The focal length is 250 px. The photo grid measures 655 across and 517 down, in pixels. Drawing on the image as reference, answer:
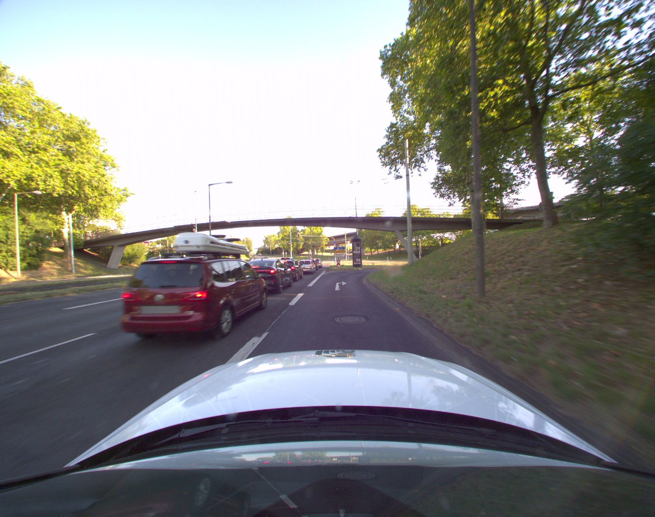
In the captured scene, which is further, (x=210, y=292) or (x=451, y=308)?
(x=451, y=308)

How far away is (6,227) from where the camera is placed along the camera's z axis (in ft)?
94.5

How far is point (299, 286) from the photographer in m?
13.5

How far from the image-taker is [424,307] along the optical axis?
5966 mm

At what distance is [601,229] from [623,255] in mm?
934

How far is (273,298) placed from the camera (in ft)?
30.9

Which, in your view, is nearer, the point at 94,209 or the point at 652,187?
the point at 652,187

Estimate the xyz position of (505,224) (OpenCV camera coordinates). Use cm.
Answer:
(1762, -329, 2496)

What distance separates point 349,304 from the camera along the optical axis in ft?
25.5

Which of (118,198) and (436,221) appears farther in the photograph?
(118,198)

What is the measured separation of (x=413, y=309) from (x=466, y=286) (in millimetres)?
3284

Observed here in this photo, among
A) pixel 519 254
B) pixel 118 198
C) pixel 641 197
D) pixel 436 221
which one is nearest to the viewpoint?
pixel 641 197

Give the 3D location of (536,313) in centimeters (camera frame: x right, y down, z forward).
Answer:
(396, 108, 474)

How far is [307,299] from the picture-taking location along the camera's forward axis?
8731mm

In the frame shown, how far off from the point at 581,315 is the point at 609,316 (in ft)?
1.24

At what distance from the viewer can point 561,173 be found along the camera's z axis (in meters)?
5.01

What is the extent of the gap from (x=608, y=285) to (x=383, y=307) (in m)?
4.70

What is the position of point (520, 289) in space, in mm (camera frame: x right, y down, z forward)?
(4912, 849, 6403)

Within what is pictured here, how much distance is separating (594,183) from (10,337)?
11.4 meters

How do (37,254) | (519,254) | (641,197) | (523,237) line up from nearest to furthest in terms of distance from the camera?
(641,197) < (519,254) < (523,237) < (37,254)

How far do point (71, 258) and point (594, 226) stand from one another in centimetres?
5733

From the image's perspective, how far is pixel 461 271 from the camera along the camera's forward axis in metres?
10.6

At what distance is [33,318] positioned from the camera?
6351 mm
